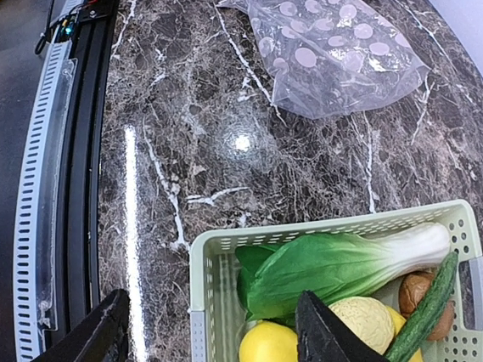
Q: Of the brown fruit near <417, 283> and the long green vegetable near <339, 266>, which one is farther from the gripper's fingertips?
A. the long green vegetable
B. the brown fruit
A: B. the brown fruit
Q: The yellow lemon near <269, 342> stays where it is. Does the brown fruit near <417, 283> need to be moved left or right to reach it?
A. left
B. right
A: A. left
Q: Measured from the yellow lemon, is the brown fruit near <417, 283> up or down in the camera frame?
A. down
B. up
A: B. up
